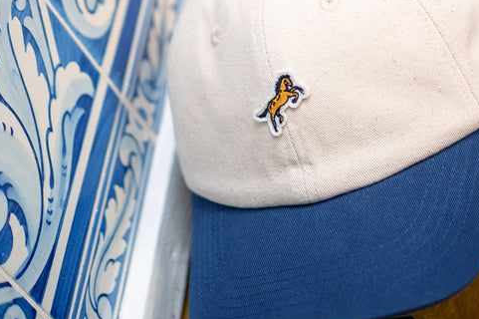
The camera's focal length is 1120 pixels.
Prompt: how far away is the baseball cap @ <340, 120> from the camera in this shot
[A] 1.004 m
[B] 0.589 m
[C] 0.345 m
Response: [B] 0.589 m

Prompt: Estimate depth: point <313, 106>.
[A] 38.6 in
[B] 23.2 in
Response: [B] 23.2 in

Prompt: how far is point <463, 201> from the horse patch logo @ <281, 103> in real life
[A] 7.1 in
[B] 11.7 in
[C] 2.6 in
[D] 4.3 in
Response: [D] 4.3 in

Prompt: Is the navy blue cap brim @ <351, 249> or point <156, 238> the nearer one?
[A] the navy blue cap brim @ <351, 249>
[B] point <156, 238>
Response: [A] the navy blue cap brim @ <351, 249>

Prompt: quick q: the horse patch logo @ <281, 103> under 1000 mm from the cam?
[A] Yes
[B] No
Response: [A] Yes

